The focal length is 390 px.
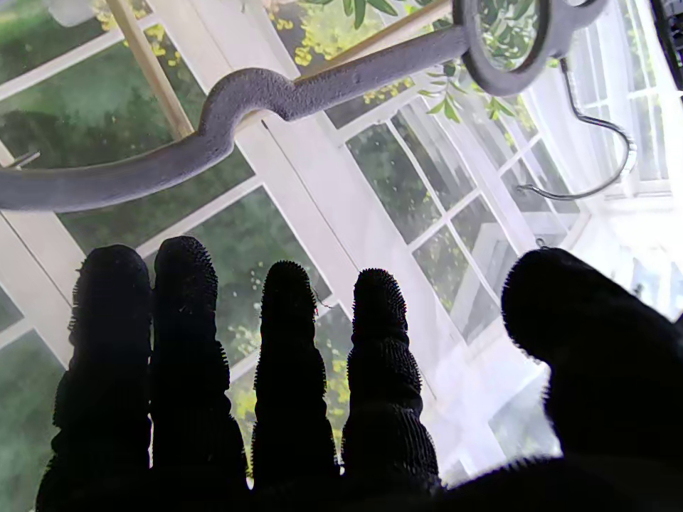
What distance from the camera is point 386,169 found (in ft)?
1.831

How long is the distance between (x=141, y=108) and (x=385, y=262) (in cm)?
36.1

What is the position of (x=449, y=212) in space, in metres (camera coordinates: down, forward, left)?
(-0.066, 0.609, -0.162)

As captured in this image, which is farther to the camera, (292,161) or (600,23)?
(600,23)

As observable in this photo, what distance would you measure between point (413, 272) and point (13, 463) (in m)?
0.541

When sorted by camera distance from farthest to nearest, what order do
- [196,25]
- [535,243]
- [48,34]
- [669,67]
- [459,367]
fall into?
[669,67] → [535,243] → [459,367] → [196,25] → [48,34]

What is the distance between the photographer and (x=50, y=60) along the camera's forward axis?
38.0 centimetres

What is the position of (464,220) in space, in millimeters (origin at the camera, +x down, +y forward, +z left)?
(-55, 621, -188)

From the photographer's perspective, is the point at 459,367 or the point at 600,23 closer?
the point at 459,367

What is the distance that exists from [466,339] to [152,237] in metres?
0.469

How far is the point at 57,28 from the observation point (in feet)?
1.255

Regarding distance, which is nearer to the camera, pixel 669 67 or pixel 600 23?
pixel 600 23

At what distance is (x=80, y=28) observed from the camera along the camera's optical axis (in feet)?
1.282

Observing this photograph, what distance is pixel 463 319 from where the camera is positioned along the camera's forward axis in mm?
610

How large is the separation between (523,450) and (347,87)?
71.4 centimetres

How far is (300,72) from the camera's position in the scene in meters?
0.505

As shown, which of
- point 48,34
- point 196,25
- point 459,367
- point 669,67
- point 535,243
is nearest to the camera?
point 48,34

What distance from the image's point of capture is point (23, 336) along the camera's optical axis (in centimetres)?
38.9

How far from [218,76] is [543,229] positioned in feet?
1.900

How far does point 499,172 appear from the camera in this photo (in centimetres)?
66.9

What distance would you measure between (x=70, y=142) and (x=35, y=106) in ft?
0.159

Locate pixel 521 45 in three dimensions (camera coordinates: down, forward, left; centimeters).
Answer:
(-36.5, 70.7, -30.9)

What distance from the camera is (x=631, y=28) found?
0.771 m
